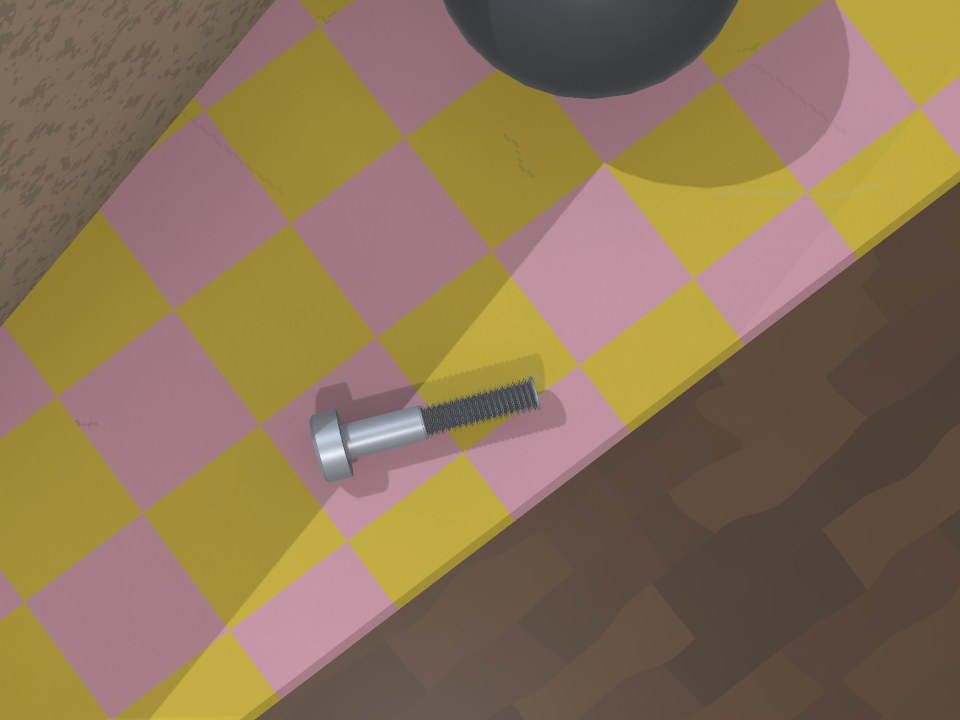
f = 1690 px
range delta the spot at pixel (800, 315) minus the spot at pixel (108, 530): 645 millimetres
the spot at pixel (614, 69) to the bolt at (408, 425) straight line: 88 millimetres
lens-to-bolt at (408, 425) distance: 363 millimetres
